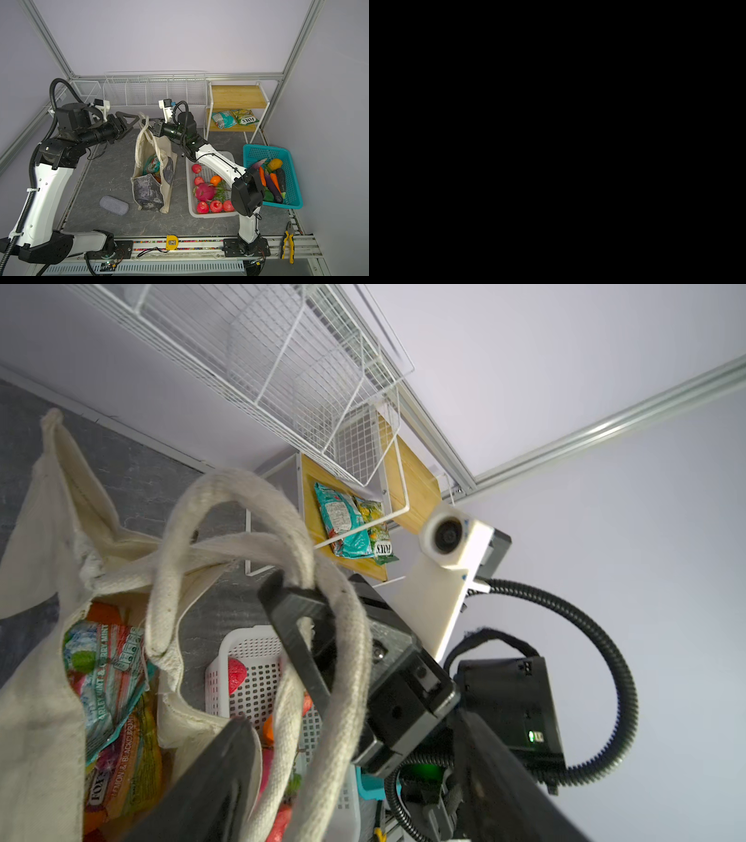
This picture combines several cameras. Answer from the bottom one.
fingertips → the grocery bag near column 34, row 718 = 0.200 metres
